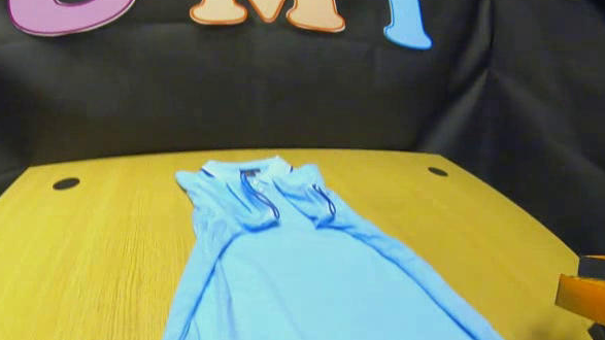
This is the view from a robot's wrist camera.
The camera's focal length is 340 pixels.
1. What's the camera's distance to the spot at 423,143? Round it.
36 inches
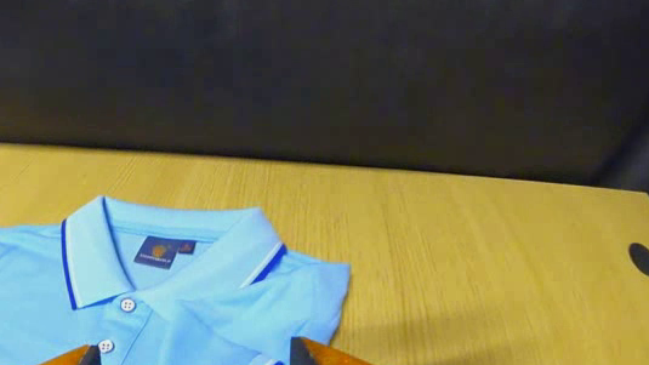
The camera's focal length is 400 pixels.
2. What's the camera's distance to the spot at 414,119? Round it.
14 inches
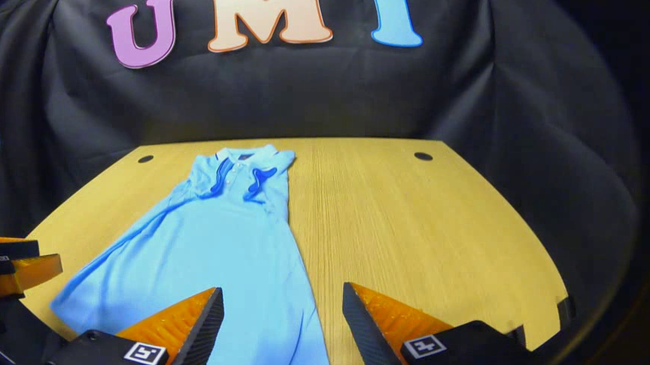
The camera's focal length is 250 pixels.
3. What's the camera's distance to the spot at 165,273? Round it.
10 inches
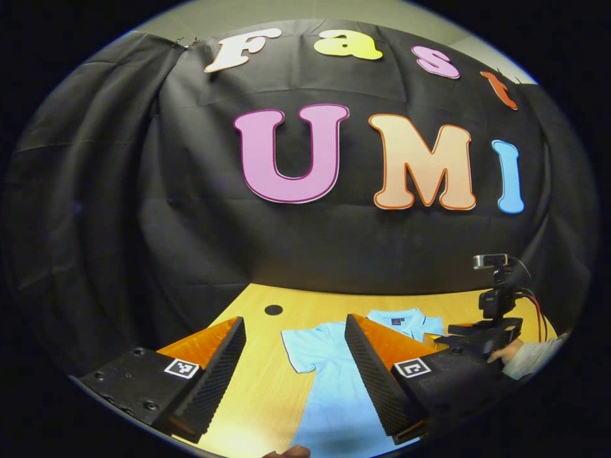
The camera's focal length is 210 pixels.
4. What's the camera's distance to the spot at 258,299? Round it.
23 inches
